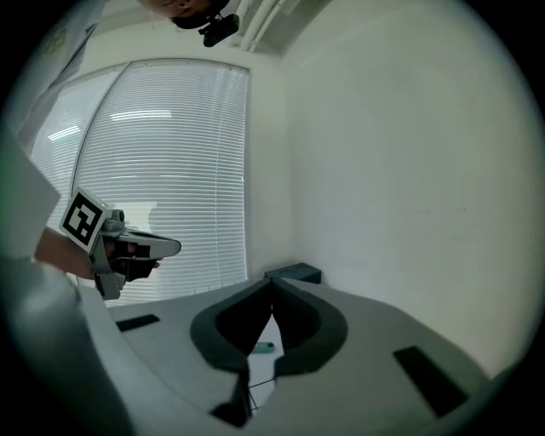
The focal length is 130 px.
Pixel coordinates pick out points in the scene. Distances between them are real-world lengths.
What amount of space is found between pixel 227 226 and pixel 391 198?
689mm

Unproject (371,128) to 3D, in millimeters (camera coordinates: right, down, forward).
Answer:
(328, -297, 316)

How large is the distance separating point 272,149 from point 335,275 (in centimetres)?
76.5

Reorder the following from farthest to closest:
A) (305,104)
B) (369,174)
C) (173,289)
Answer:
(305,104) > (173,289) > (369,174)

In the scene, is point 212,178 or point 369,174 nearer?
point 369,174

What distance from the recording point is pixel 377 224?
338mm

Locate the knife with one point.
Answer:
[266,347]

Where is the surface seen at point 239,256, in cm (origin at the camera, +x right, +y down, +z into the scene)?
(-18.3, 21.6, 67.0)

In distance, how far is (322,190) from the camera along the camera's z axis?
1.819 feet

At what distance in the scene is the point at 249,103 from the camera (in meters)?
0.690

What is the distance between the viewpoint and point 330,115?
0.458 metres

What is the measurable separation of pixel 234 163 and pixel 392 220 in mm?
742

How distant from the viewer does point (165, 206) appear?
52.3cm

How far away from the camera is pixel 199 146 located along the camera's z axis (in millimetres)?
591

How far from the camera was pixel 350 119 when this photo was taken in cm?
38.0

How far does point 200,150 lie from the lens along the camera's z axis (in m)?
0.593

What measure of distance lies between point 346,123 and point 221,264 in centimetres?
86.5

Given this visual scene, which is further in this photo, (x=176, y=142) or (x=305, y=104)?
(x=305, y=104)
